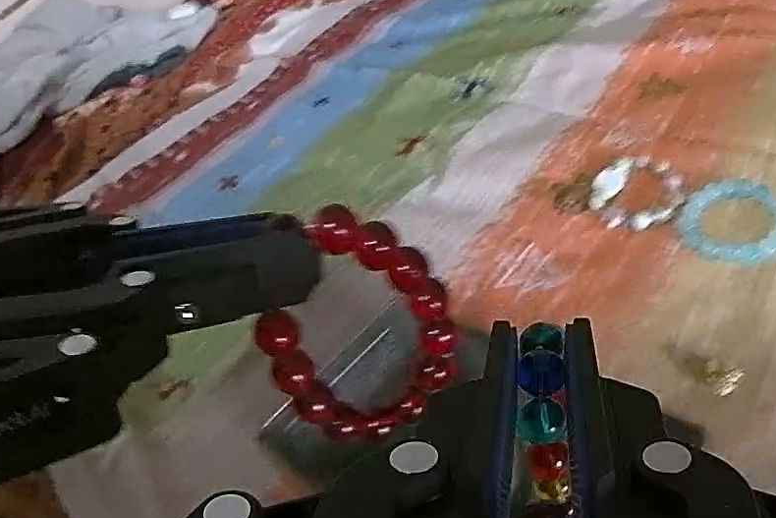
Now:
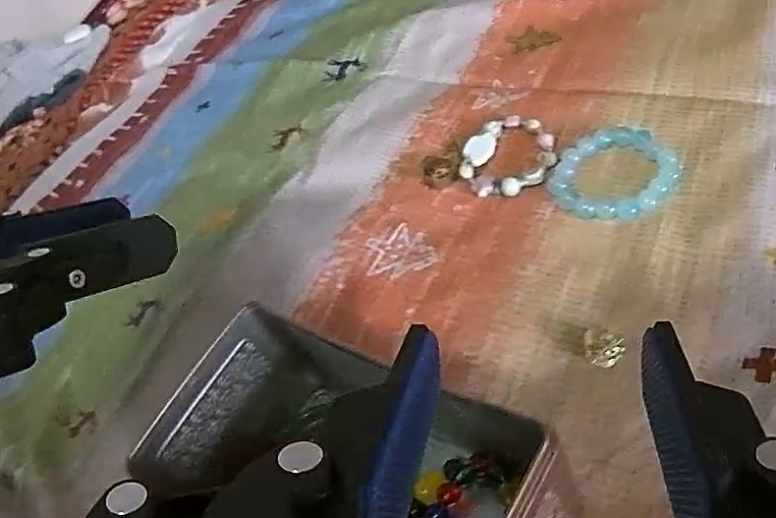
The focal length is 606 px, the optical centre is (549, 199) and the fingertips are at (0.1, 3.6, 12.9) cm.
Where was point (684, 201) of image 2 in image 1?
out of view
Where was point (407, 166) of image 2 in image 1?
[536, 190]
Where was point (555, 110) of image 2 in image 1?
[680, 156]
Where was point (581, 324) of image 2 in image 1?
[702, 354]
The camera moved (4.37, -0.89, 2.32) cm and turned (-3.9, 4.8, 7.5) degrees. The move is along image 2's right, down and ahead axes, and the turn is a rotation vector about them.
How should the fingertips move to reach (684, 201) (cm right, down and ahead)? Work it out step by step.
In image 1: out of view, so can't triangulate
Estimated depth ≈ 30.4 cm
Right of the camera = (x − centre x) × depth / focal length = (684 − 549) × 30.4 / 606 = 6.8 cm
Down from the camera = (y − centre y) × depth / focal length = (201 − 199) × 30.4 / 606 = 0.1 cm
Offset = (right, down, depth) − fingertips = (6.8, 0.1, 30.4) − (0.1, 3.6, 12.9) = (6.7, -3.5, 17.5) cm
Would closing now pinch that exact spot? no
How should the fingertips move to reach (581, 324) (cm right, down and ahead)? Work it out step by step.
In image 1: (702, 354)
Lens distortion: too large to triangulate
Estimated depth ≈ 26.5 cm
Right of the camera = (x − centre x) × depth / focal length = (581 − 549) × 26.5 / 606 = 1.4 cm
Down from the camera = (y − centre y) × depth / focal length = (324 − 199) × 26.5 / 606 = 5.5 cm
Offset = (right, down, depth) − fingertips = (1.4, 5.5, 26.5) − (0.1, 3.6, 12.9) = (1.3, 1.9, 13.6) cm
Would closing now pinch that exact spot? no
